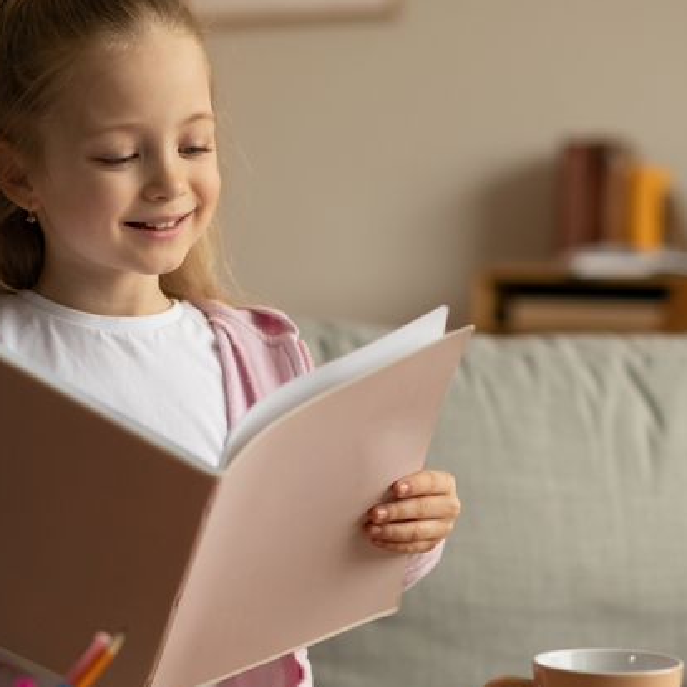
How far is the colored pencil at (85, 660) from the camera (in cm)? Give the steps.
Edge pixels: (108, 632), (65, 680)
Actual size across the line of sight ≈ 3.0 cm
Size in the image = sqrt((108 - 65)^2 + (680 - 632)^2) = 64 px
Focal length ≈ 1540 px
Depth = focal length * actual size / size in the image = 1540 * 3.0 / 64 = 72.2 cm
